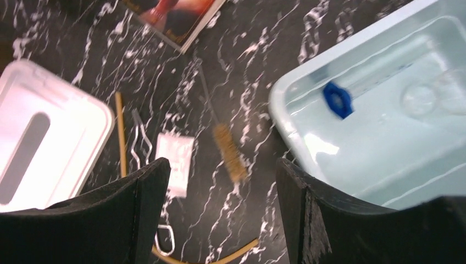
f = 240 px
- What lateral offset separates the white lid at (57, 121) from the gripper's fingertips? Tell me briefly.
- Around 28.1 cm to the left.
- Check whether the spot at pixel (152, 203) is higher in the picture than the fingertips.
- No.
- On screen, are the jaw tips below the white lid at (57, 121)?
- Yes.
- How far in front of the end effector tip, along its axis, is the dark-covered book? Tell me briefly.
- 29.8 cm along the approach axis.
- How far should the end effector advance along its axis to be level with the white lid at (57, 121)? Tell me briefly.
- 18.9 cm.
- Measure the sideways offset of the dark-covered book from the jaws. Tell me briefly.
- 7.4 cm to the left.
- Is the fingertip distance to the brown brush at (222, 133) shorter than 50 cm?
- yes
